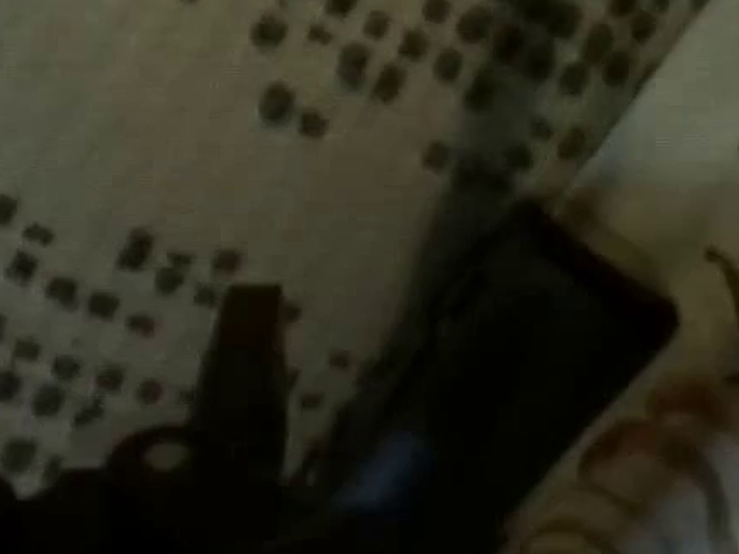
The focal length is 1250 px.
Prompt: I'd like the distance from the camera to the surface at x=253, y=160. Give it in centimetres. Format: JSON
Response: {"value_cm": 18.9}

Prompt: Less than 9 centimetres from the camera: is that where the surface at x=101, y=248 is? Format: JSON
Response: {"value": false}

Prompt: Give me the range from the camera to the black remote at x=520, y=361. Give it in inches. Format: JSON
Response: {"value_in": 7.2}

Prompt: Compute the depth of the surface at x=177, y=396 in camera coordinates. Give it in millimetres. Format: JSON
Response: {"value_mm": 199}

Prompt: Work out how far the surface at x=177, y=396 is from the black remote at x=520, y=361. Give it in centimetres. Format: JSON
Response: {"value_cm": 5.5}

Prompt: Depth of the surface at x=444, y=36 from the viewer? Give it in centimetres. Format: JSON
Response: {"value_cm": 18.9}

